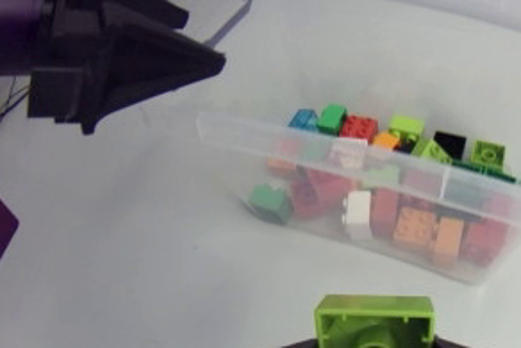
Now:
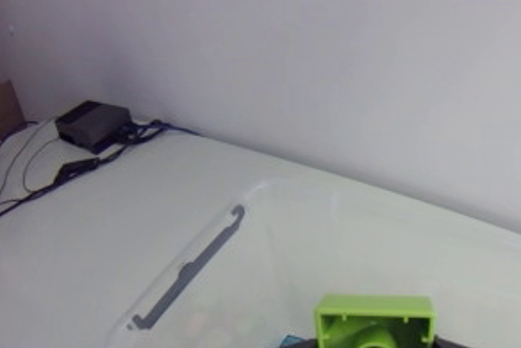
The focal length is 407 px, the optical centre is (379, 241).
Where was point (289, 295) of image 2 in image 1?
[298, 73]
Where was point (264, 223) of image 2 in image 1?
[272, 11]
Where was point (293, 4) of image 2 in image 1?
out of view
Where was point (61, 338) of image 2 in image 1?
[90, 173]
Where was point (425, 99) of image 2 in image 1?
out of view
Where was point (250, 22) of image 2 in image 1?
out of view
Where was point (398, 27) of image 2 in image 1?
out of view
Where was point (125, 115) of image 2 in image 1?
out of view
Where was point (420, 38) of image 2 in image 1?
out of view
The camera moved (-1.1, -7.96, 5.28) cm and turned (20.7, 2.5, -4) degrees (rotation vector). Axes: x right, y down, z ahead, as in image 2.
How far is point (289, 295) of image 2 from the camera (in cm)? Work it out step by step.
Same point in image 1: (298, 73)
Lens distortion: too large to triangulate
Estimated depth ≈ 35.9 cm
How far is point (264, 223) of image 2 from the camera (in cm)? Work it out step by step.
Same point in image 1: (272, 11)
Lens distortion: too large to triangulate
Estimated depth ≈ 30.8 cm
